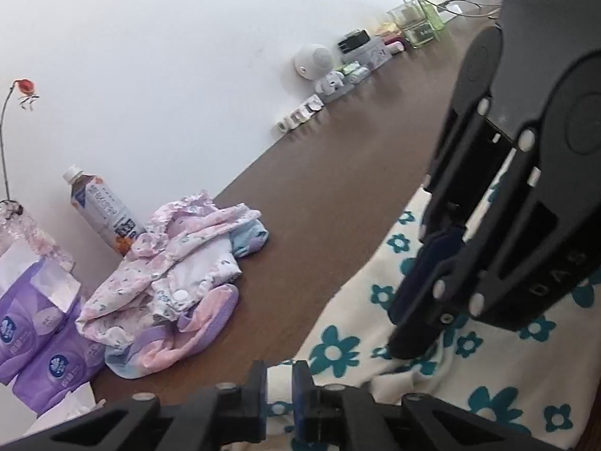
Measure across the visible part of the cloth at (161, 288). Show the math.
Actual size ≈ 18.9 cm
Edges: (117, 348), (222, 209)
Size in pixels = sqrt((222 - 117)^2 + (348 - 209)^2) = 174 px
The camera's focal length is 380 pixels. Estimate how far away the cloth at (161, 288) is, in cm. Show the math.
Depth = focal length * actual size / size in pixels = 380 * 18.9 / 174 = 41.3 cm
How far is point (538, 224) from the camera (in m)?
0.086
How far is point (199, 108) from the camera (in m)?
0.660
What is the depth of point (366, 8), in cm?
82.5
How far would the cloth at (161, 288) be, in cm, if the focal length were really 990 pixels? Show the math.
Depth = focal length * actual size / size in pixels = 990 * 18.9 / 174 = 107.5 cm
